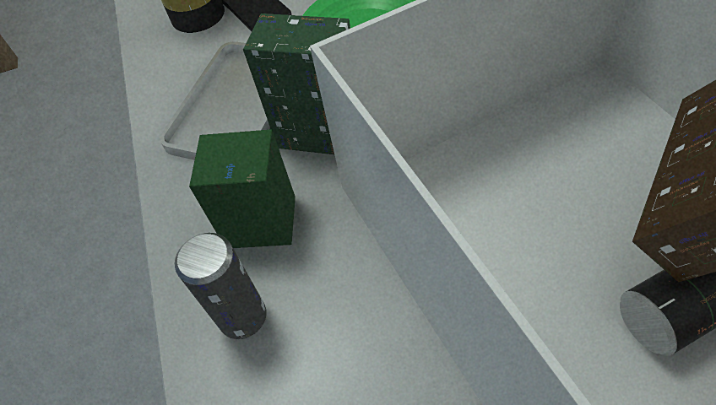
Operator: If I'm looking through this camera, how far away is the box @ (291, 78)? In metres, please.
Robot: 0.65m
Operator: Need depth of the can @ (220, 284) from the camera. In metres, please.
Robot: 0.52m
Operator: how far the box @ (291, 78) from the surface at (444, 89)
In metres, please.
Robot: 0.17m
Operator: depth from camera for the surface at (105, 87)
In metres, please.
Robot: 2.19m
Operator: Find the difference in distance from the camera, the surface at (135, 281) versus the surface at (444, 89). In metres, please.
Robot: 1.03m
